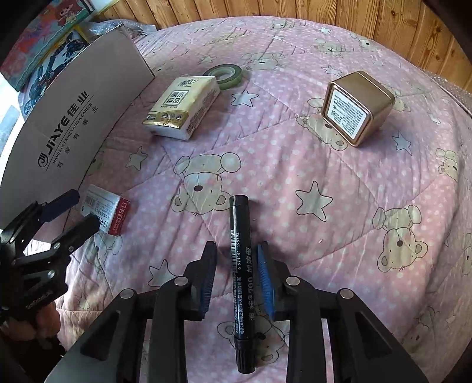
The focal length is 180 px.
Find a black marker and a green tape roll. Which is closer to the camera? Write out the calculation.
Black marker: at (242, 265), depth ≈ 11.2 cm
Green tape roll: at (225, 75), depth ≈ 18.5 cm
Comparison: 11.2 < 18.5
Closer to the camera: black marker
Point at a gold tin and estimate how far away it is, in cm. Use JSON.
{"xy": [356, 106], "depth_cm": 10.0}
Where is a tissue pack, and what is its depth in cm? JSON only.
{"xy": [182, 107], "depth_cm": 14.5}
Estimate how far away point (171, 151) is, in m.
0.16
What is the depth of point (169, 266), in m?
0.13
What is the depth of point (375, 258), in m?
0.10
